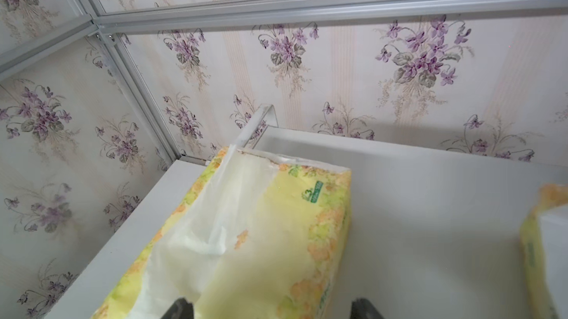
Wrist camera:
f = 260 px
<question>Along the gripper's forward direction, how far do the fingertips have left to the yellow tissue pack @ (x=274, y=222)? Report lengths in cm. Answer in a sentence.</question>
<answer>In the gripper's forward direction, the gap from the tips to the yellow tissue pack @ (x=274, y=222) measures 4.8 centimetres.</answer>
